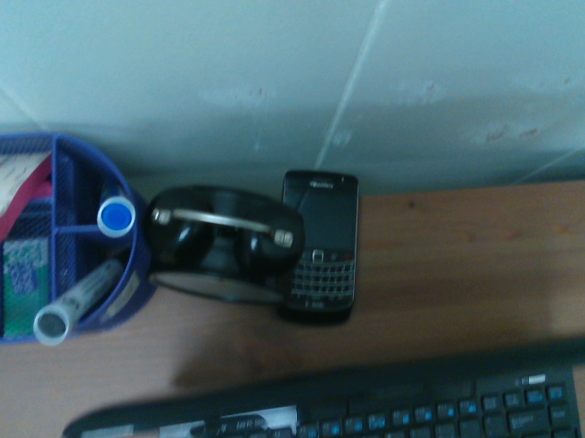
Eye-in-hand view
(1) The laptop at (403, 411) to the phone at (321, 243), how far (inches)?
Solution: Around 5.1 inches, point to point.
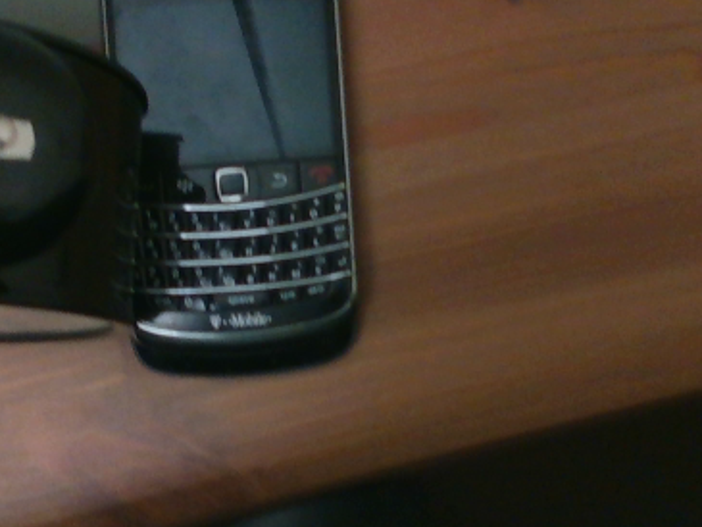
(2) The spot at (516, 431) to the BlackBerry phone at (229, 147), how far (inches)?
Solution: Around 4.1 inches, point to point.
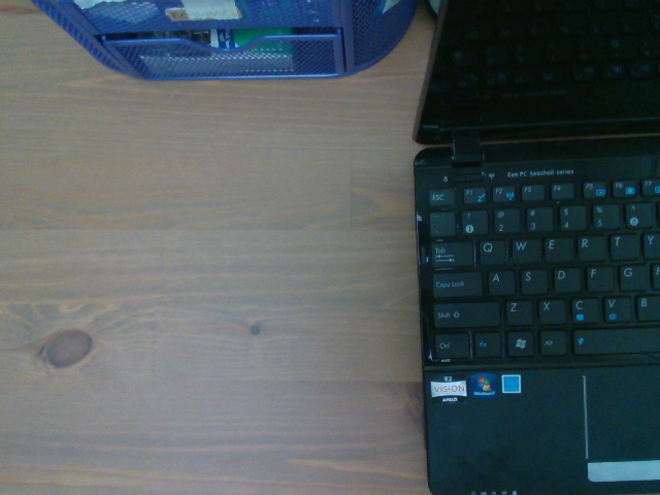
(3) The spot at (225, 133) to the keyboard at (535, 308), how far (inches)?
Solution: Around 8.3 inches, point to point.
